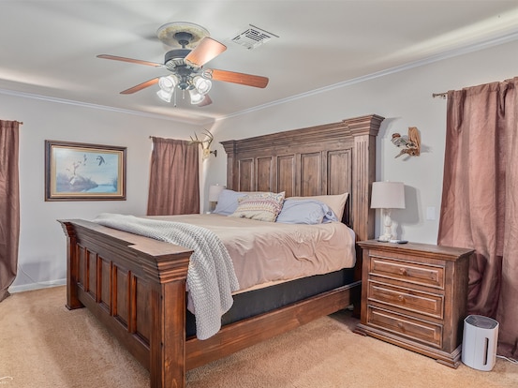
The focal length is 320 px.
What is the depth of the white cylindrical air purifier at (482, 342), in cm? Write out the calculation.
Endpoints: (481, 315), (477, 370)
True size: about 38.9 cm
Size in pixels = sqrt((481 - 477)^2 + (370 - 315)^2) = 55 px
Distance from the camera = focal length * true size / size in pixels = 320 * 38.9 / 55 = 226.3 cm
